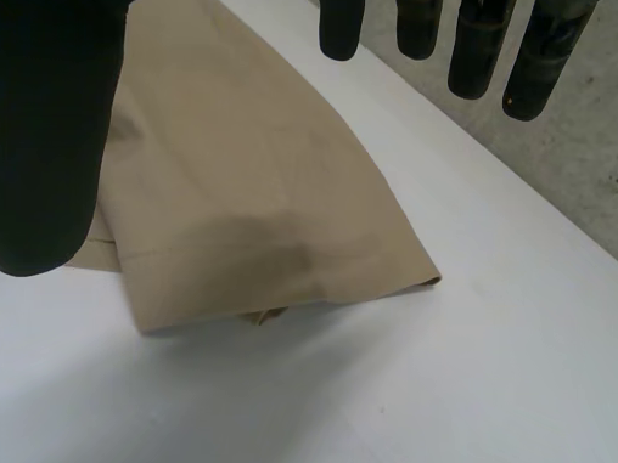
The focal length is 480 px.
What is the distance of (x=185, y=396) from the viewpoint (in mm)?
203

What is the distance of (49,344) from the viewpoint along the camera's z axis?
7.63 inches

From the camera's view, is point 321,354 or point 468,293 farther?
point 468,293

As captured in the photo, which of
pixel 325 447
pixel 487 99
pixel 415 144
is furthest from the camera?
pixel 487 99

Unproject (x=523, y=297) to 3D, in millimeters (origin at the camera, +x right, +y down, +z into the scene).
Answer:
(185, 57, 407)

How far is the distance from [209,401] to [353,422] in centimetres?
7.1

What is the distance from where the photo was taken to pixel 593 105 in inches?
23.64

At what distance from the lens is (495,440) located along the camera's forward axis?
0.872 ft

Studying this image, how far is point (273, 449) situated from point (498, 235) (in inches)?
13.98

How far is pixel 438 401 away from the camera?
0.877ft

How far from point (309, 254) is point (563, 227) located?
445 millimetres

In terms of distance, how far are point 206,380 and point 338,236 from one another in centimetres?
14.6

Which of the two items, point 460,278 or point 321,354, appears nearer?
point 321,354

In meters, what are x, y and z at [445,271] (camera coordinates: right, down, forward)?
(0.108, 0.031, 0.374)

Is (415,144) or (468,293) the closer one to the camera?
(468,293)

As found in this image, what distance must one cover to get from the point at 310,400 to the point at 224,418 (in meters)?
0.045

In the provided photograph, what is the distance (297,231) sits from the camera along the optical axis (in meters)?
0.311

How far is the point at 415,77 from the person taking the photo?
2.433 feet

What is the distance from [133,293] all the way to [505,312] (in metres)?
0.279

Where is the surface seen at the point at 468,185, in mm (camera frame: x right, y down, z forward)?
(183, -53, 542)

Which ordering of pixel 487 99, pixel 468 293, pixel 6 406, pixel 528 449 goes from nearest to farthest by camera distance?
1. pixel 6 406
2. pixel 528 449
3. pixel 468 293
4. pixel 487 99

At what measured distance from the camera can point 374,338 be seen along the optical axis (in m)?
0.281

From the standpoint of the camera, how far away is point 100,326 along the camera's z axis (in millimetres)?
209
